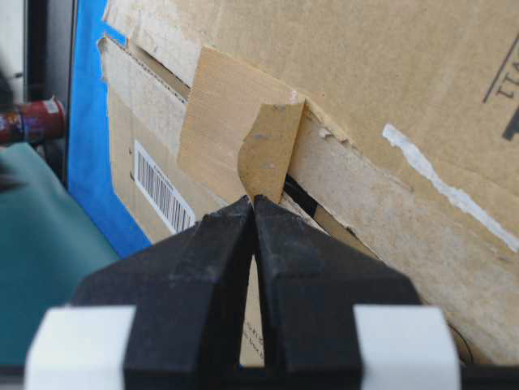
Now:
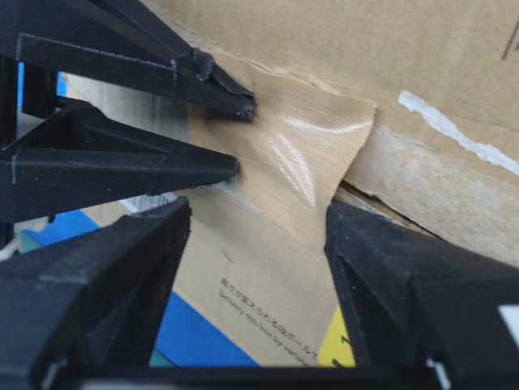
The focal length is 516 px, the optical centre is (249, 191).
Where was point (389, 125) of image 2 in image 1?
[371, 157]
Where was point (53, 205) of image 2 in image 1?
moved
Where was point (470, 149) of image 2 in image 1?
[443, 192]
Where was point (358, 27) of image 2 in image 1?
[354, 55]
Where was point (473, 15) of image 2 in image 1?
[460, 53]
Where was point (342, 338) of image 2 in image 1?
hidden
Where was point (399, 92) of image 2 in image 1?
[384, 124]
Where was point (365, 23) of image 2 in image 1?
[361, 51]
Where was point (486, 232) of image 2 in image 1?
[449, 284]
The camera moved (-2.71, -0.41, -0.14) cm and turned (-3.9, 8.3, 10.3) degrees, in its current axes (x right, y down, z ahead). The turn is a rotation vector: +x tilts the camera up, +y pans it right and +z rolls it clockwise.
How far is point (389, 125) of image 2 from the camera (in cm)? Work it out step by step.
Same point in image 1: (371, 157)
Lens distortion: small
Corrected for the turn = (371, 157) rotated by (3.9, -8.3, -10.3) degrees = (284, 108)
Parallax in x = 284 - 389 = -105 px
Pixels from centre = 284 - 249 = 35 px
Depth = (focal length * move right - pixels from centre * move ahead) / parallax = (516 * (-2.71) - 35 * (-0.14)) / (-105) = (-1398.36 - (-4.9)) / (-105) = -1393.46 / (-105) = 13.3 cm
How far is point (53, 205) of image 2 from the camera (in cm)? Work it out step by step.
Same point in image 1: it moved, so can't triangulate
Estimated depth ~ 14.5 cm
